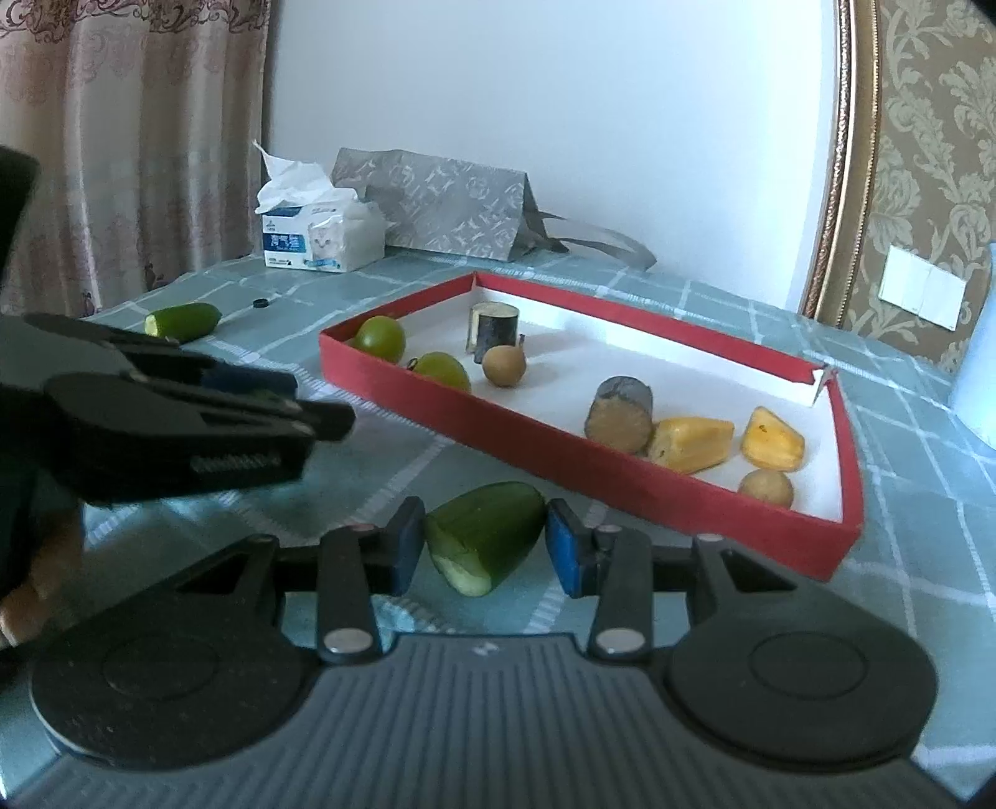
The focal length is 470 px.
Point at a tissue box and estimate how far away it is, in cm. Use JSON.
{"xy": [323, 237], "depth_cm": 49.2}
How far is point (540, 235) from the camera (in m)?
0.632
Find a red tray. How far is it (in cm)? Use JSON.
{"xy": [807, 543], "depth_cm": 15.9}
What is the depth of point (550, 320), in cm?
39.2
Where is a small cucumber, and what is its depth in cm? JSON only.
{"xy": [479, 534], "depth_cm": 12.2}
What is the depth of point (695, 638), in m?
0.053
